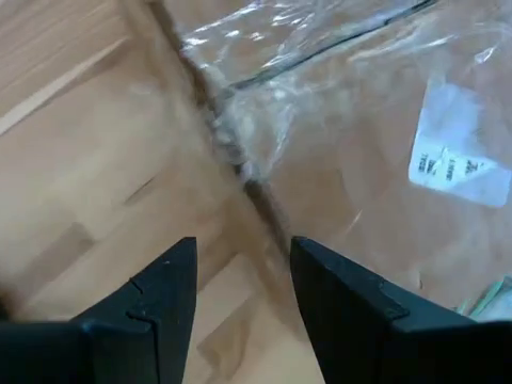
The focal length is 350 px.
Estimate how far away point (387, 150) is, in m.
0.24
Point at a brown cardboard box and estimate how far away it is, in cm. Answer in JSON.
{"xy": [325, 122], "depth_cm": 23.6}
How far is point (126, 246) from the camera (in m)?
0.22
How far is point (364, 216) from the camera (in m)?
0.24
